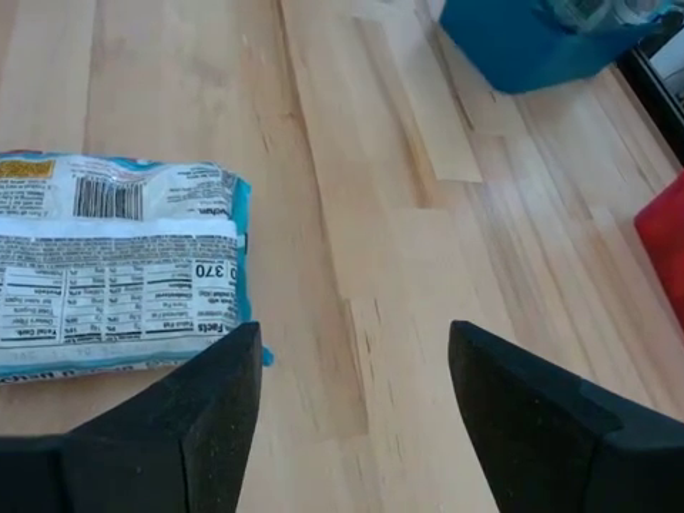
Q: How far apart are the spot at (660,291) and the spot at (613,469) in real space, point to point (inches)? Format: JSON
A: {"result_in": 14.6}
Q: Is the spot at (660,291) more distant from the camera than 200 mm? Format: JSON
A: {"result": true}
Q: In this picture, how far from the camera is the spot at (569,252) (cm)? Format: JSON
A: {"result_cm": 35.0}
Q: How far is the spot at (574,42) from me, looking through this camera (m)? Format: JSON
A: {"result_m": 0.392}
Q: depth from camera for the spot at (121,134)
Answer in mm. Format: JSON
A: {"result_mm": 265}
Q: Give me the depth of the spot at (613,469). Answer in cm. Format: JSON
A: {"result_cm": 5.9}
